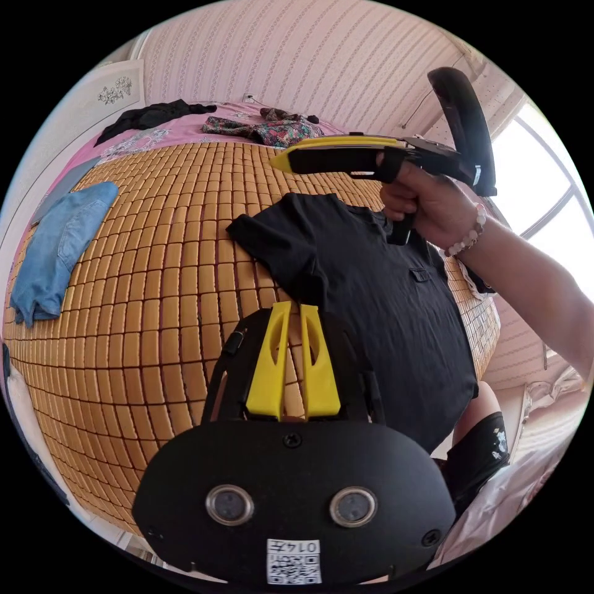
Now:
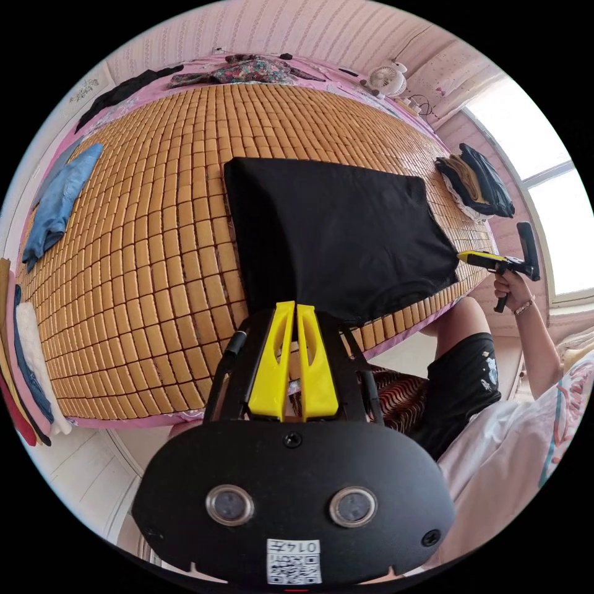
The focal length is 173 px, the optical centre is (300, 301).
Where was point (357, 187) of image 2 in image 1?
[415, 314]
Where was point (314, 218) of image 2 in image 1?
[390, 365]
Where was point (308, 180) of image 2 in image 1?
[381, 316]
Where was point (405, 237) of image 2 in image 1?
[446, 357]
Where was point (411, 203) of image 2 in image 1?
[447, 315]
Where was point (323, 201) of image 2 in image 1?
[395, 342]
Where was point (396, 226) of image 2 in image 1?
[441, 348]
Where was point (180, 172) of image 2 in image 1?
[240, 291]
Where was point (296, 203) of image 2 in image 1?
[376, 350]
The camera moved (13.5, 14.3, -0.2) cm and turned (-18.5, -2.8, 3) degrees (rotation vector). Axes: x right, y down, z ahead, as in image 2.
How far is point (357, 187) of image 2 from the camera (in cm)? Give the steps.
Same point in image 1: (415, 314)
Lens distortion: too large to triangulate
Depth ≈ 29.2 cm
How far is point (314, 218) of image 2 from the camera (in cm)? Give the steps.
Same point in image 1: (390, 365)
Lens distortion: too large to triangulate
Depth ≈ 25.4 cm
